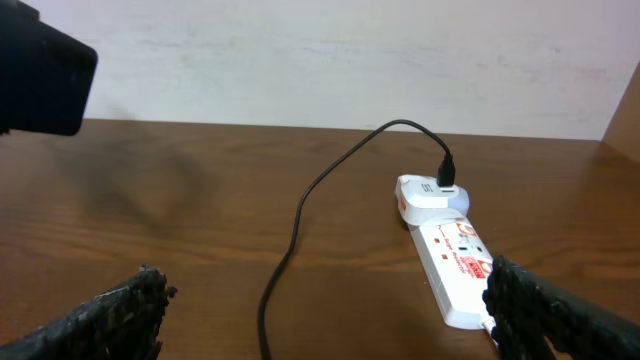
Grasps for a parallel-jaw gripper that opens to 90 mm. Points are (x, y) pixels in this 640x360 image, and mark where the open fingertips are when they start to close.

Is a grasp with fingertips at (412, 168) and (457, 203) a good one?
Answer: No

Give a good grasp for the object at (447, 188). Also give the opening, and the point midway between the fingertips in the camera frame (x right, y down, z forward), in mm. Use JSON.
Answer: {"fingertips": [[419, 269], [487, 263]], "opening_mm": 72, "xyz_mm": [134, 86, 316]}

